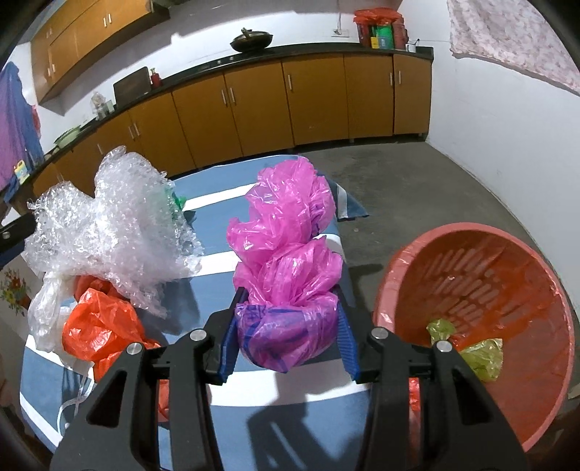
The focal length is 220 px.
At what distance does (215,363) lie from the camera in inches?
2.50

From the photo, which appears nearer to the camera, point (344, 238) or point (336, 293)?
point (336, 293)

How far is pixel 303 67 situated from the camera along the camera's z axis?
1133 mm

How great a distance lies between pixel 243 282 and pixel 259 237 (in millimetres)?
24

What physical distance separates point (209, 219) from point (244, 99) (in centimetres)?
131.1

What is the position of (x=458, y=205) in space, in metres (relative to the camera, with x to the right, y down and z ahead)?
(0.907, -0.160, 0.943)

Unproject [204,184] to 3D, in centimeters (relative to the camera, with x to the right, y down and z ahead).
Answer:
(-14.8, -8.8, 36.3)

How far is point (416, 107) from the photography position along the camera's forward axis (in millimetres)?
1329

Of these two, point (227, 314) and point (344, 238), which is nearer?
point (227, 314)

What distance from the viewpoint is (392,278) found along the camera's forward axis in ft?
0.581

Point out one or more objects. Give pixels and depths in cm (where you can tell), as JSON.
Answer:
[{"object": "slotted red plastic basket", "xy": [508, 275]}, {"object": "crinkled pink plastic bag", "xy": [286, 232], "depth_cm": 11.3}, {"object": "tabletop", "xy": [297, 405], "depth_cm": 11.5}]

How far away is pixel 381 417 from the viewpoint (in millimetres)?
39

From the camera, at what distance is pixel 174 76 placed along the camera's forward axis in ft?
4.575

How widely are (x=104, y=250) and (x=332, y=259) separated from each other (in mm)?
164

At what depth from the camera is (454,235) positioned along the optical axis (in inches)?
8.27

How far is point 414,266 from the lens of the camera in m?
0.199

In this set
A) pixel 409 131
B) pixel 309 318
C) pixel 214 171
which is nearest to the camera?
pixel 309 318

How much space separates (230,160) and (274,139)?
0.375 meters
